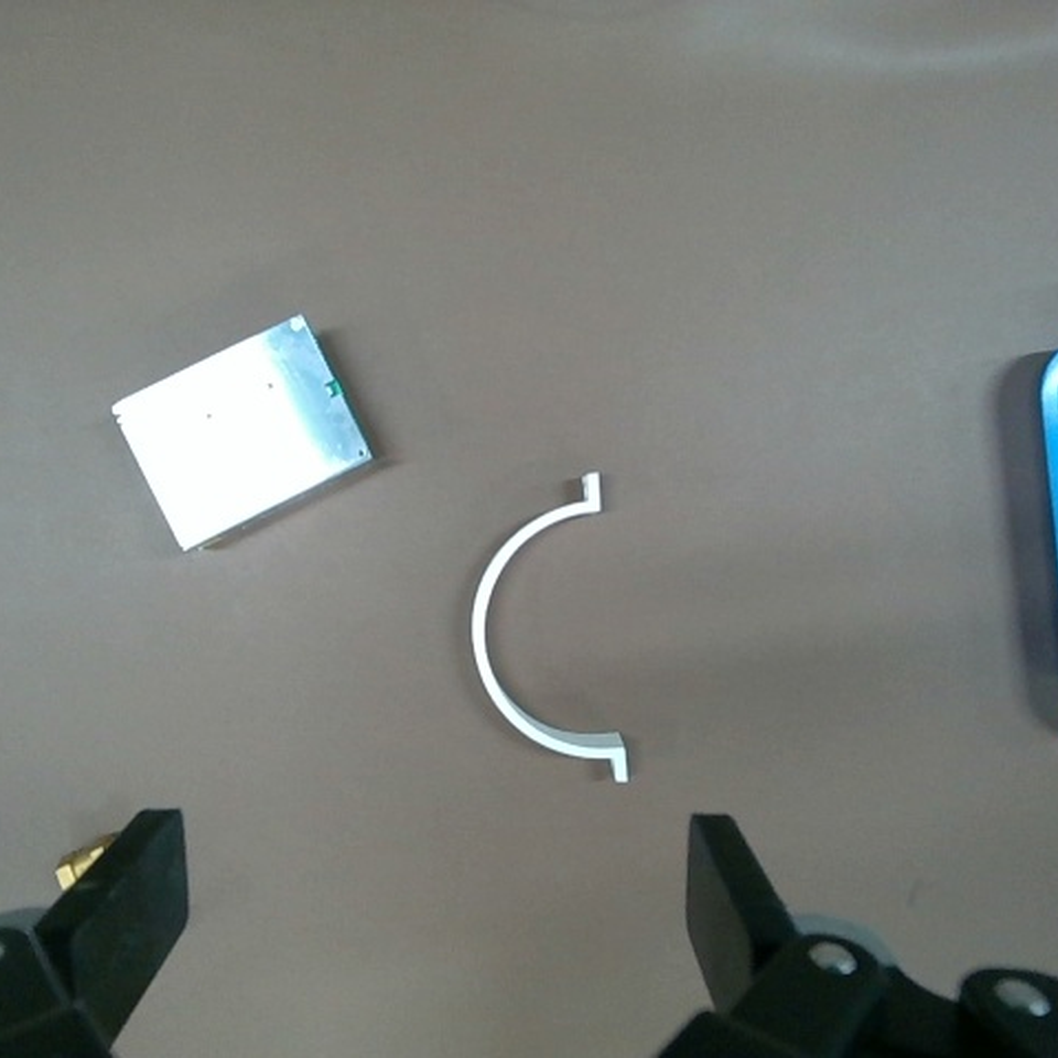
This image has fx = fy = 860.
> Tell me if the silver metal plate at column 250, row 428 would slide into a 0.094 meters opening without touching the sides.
no
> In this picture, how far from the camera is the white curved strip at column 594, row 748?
0.551 meters
